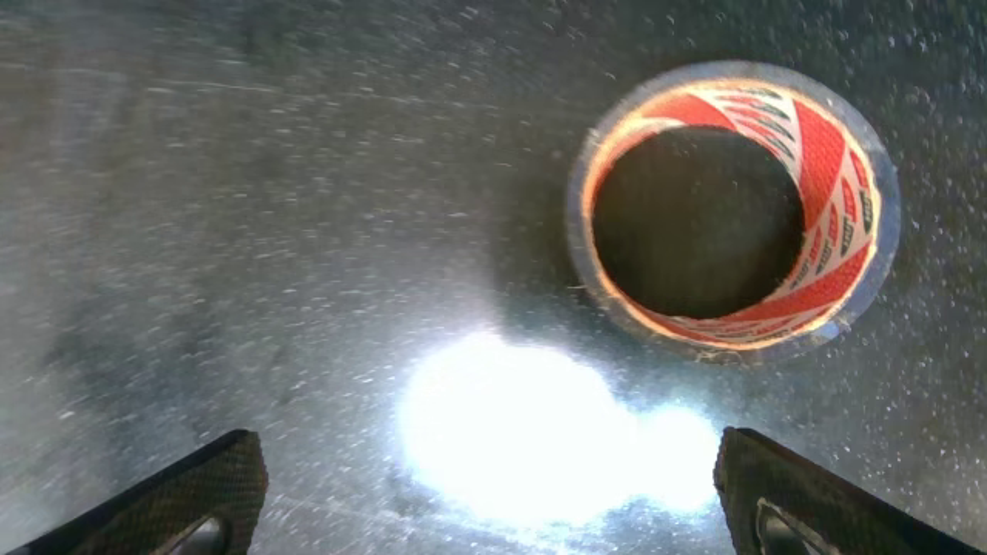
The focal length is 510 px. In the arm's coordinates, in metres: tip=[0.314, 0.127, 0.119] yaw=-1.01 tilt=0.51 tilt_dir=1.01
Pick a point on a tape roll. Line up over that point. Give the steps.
Tape roll: at (759, 100)
Spot straight below the gripper: (558, 346)
Gap right in the picture ≈ 0.064 m
Gap up in the picture ≈ 0.087 m
Picture right, in the arm's axes = (cos(yaw), sin(yaw)) = (cos(-1.01), sin(-1.01)) = (0.532, -0.847)
Picture up, in the arm's axes = (-sin(yaw), cos(yaw)) = (0.847, 0.532)
Move = gap right × picture right + gap up × picture up = 0.064 × (0.532, -0.847) + 0.087 × (0.847, 0.532) = (0.108, -0.008) m
Target = tip + move = (0.314, 0.127) + (0.108, -0.008) = (0.422, 0.119) m
Length of the move = √(0.108² + (-0.008)²) = 0.108 m
Already lined up (within 0.02 m)? 0.108 ≥ 0.02, so no
